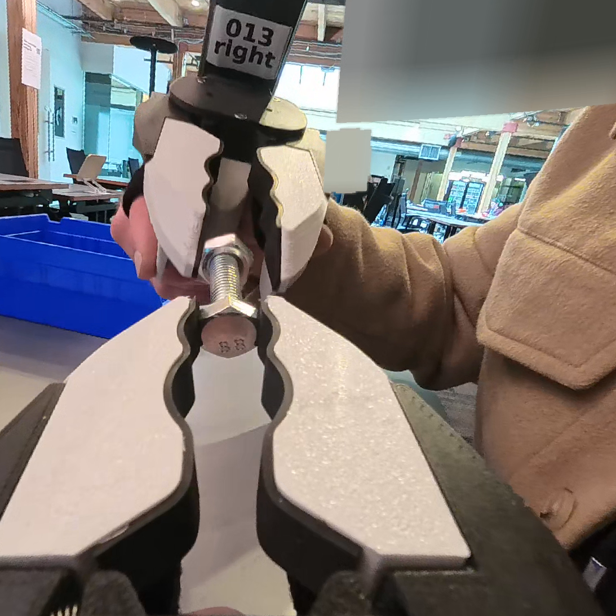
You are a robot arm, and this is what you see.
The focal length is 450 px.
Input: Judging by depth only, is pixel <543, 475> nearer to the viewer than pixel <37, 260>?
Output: yes
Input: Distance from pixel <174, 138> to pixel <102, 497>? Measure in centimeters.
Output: ~17.1 centimetres
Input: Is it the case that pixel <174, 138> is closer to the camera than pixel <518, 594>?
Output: no
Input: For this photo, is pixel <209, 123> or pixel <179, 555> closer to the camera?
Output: pixel <179, 555>
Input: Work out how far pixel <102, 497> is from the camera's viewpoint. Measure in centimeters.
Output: ~6.4 centimetres
